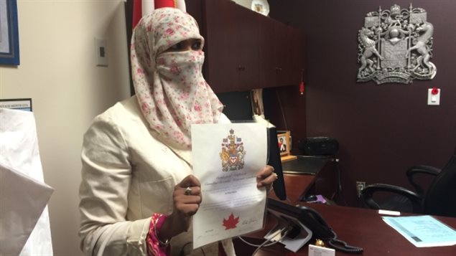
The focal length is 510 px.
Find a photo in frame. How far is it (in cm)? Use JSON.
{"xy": [284, 145], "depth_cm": 270.5}
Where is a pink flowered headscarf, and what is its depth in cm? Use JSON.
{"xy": [171, 77], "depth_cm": 124.9}
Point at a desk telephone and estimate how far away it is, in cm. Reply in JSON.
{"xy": [308, 224], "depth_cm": 130.3}
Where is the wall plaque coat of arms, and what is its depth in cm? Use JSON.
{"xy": [396, 46], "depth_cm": 277.4}
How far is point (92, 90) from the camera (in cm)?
147.6
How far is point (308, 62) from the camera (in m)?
3.04
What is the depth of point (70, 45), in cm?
139.2
